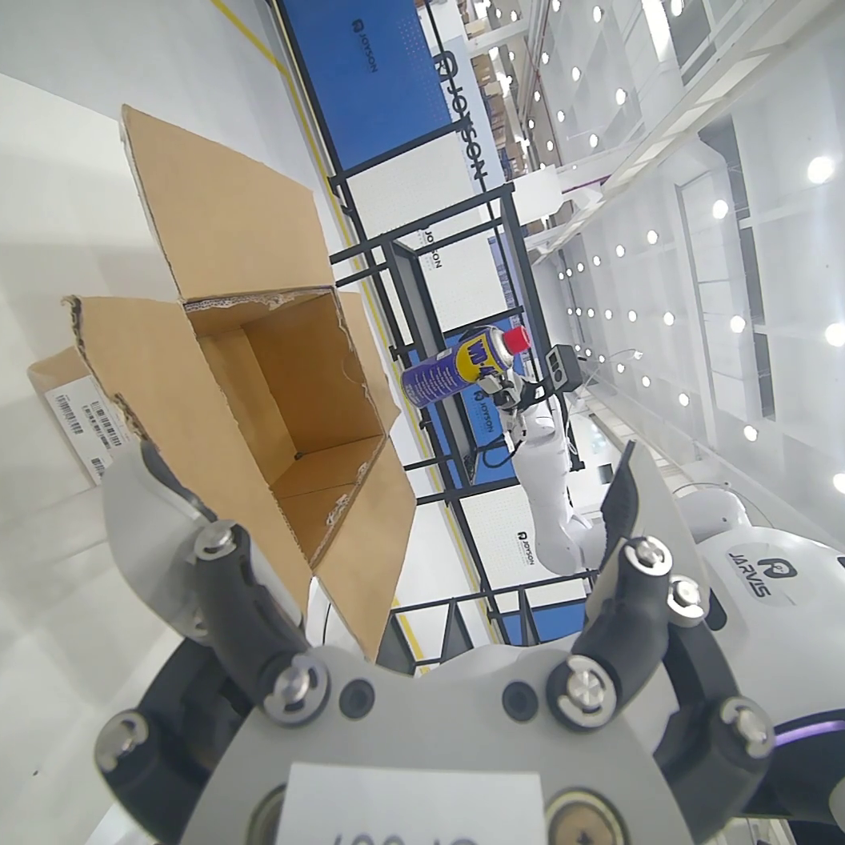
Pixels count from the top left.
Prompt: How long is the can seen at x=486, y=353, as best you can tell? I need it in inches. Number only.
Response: 8

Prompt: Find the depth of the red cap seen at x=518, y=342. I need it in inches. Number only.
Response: 20

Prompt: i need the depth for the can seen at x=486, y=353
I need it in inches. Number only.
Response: 20

